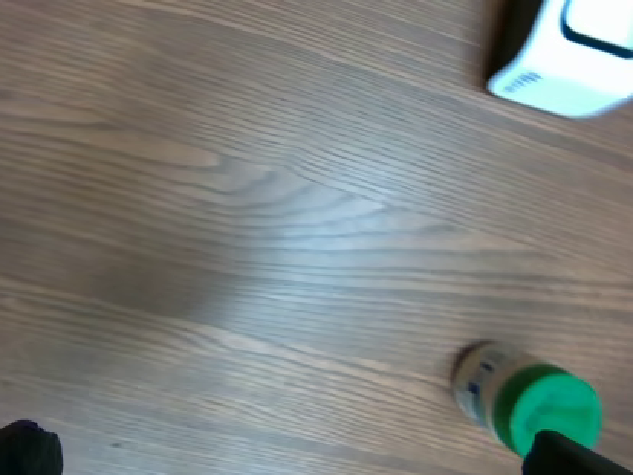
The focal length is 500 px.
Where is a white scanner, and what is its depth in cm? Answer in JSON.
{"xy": [581, 48], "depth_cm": 31.5}
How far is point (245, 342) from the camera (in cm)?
37.2
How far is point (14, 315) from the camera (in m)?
0.346
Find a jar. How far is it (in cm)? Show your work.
Position in the image: (520, 396)
Opposite edges: (505, 445), (546, 363)
Span in pixels = √((546 - 505)² + (445 - 363)²) = 92 px
True span ≈ 6.1 cm
Depth = focal length × true span / span in pixels = 500 × 6.1 / 92 = 33.2 cm
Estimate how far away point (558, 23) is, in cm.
30.9
